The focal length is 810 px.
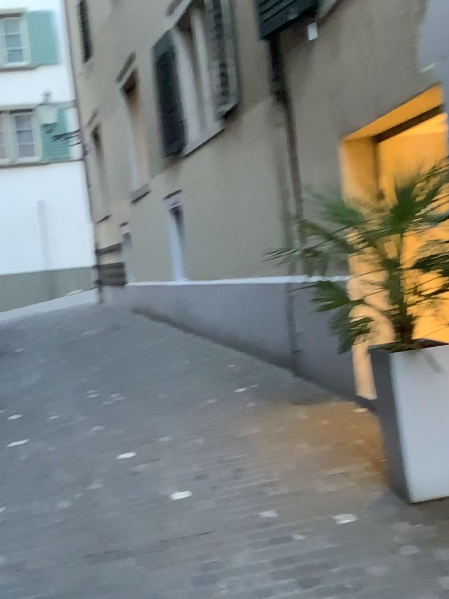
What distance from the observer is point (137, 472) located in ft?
15.1

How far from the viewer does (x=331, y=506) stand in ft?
12.4

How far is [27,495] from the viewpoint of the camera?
436 centimetres

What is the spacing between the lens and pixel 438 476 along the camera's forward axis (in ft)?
12.1

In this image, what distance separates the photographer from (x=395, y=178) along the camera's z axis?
398 centimetres

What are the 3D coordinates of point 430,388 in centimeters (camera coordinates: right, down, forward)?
(93, 40, 365)

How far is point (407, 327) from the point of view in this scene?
3.73 meters

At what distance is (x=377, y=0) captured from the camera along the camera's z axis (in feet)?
14.3

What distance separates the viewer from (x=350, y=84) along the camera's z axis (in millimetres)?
4729

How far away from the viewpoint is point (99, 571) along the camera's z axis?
3.30m
